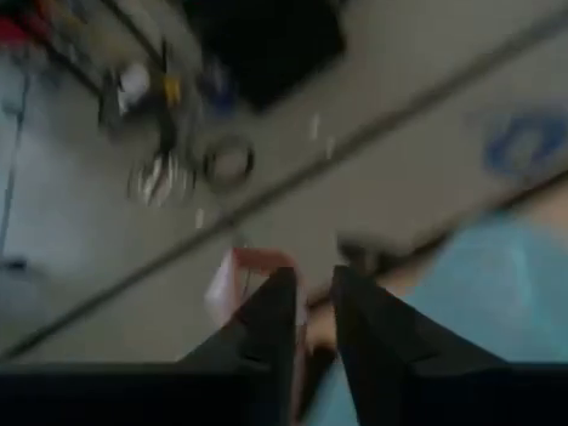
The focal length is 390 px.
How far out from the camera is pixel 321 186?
5.741 ft

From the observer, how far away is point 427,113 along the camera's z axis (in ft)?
5.570

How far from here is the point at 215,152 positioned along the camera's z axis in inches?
84.61

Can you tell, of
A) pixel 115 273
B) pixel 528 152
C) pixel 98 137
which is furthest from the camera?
pixel 98 137

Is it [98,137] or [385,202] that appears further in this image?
[98,137]

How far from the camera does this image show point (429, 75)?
179.6cm

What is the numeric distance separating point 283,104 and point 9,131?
2.024 metres

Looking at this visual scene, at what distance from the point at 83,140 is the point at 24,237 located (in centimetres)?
75.3

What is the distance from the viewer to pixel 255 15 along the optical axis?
1746mm

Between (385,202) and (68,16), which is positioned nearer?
(385,202)

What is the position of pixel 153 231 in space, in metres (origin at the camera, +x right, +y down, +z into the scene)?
(-0.655, 0.091, 1.965)

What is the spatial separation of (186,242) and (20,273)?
1261 mm

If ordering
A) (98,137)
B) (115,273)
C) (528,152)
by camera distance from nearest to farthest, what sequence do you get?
(528,152) → (115,273) → (98,137)

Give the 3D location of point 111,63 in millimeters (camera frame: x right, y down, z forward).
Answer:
(-1115, -963, 2519)

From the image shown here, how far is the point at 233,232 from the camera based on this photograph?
180.1cm

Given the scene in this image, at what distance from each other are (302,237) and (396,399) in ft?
5.229

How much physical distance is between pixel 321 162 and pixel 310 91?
1.600 ft

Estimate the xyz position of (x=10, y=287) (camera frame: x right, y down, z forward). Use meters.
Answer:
(-1.635, 0.442, 2.309)

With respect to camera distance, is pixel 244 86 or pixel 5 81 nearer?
pixel 244 86

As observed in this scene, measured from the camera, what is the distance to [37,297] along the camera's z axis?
84.80 inches

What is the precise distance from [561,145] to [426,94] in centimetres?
58.1

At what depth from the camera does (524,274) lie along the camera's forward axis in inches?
16.55

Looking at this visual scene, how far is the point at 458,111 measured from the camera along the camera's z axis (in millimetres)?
1642
